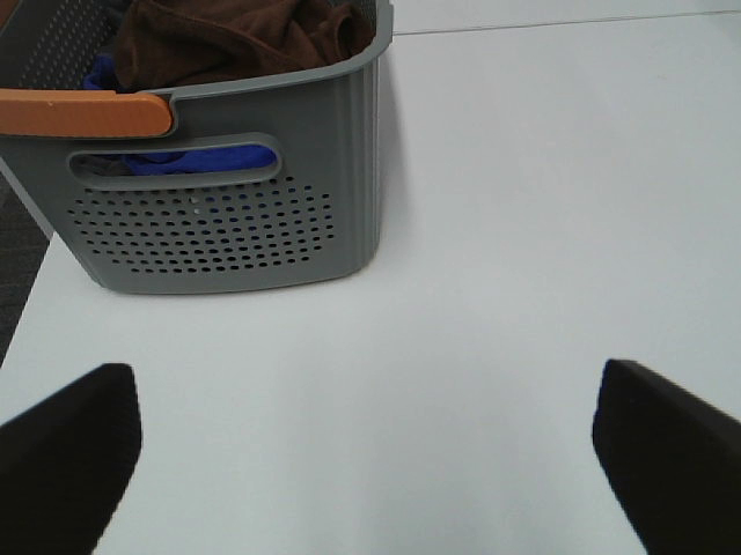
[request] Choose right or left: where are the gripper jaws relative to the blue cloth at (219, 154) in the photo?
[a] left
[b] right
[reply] b
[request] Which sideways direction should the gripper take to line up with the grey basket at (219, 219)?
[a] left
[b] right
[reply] a
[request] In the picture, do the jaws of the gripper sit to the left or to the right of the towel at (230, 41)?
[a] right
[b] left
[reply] a
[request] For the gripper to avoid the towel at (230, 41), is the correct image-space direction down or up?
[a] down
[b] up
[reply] a
